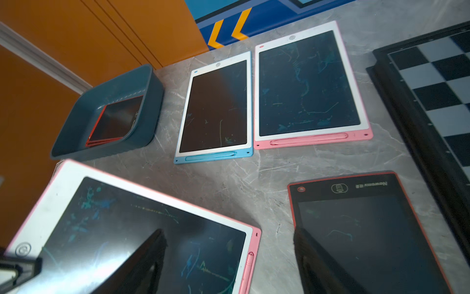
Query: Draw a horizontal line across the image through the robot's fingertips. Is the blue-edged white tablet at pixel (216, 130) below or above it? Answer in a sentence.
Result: The blue-edged white tablet at pixel (216, 130) appears above the robot's fingertips in the image.
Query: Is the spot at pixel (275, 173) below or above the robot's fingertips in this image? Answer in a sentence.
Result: The spot at pixel (275, 173) appears above the robot's fingertips in the image.
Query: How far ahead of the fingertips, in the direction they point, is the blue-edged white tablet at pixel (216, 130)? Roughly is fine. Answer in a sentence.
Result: To be level with the blue-edged white tablet at pixel (216, 130), the gripper must still advance 29 cm.
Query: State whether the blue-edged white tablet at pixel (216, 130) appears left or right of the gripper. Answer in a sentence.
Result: In the photo, the blue-edged white tablet at pixel (216, 130) is found to the left of the gripper.
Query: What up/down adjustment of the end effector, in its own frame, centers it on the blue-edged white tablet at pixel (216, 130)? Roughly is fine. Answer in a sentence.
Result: The gripper's vertical error to the blue-edged white tablet at pixel (216, 130), expressed in its own frame, is 6 cm down.
